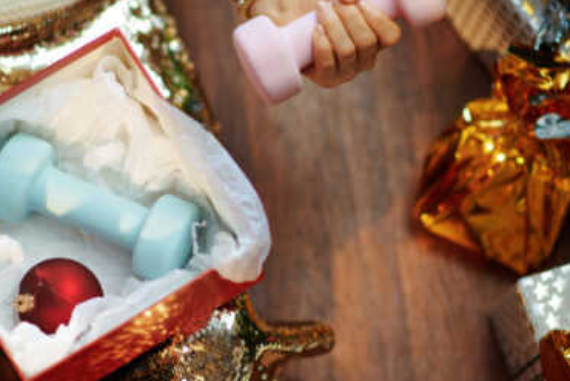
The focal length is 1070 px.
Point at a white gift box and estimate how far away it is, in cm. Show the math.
Pixel: (116, 161)
Endpoints: (17, 87), (162, 340)
Size in the image = √((162 - 17)² + (340 - 87)²) = 292 px
Real size ≈ 23.1 cm
Depth = focal length · real size / size in the image = 1070 · 23.1 / 292 = 84.6 cm
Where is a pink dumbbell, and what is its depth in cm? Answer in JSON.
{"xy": [295, 37], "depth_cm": 84.4}
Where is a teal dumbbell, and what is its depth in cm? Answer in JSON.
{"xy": [88, 207], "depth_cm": 85.7}
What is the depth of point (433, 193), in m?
1.177
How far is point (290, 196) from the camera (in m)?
1.231
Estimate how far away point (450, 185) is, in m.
1.158
